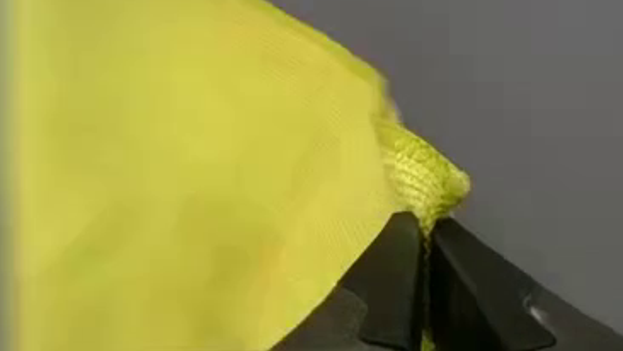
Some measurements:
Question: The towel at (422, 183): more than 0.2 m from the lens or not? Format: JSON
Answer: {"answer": false}

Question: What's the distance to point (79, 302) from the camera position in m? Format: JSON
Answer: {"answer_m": 0.275}

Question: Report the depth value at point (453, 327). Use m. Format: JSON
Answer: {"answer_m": 0.080}

